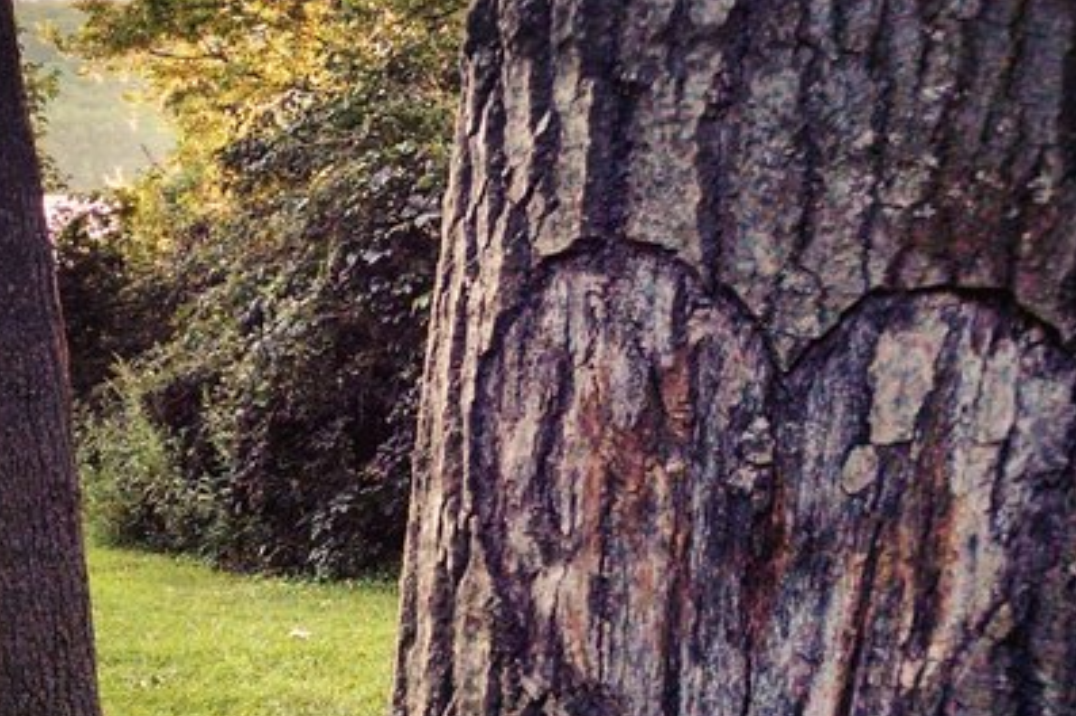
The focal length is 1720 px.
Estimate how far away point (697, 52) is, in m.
0.678
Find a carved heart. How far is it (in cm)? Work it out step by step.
Location: (760, 519)
Endpoints: (483, 535), (1058, 497)
Apparent span = sqrt((1058 - 483)^2 + (535 - 497)^2) = 576 px
True span ≈ 23.0 cm
Depth = focal length * true span / apparent span = 1720 * 23.0 / 576 = 68.7 cm
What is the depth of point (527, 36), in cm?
69.2
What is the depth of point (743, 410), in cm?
68.3
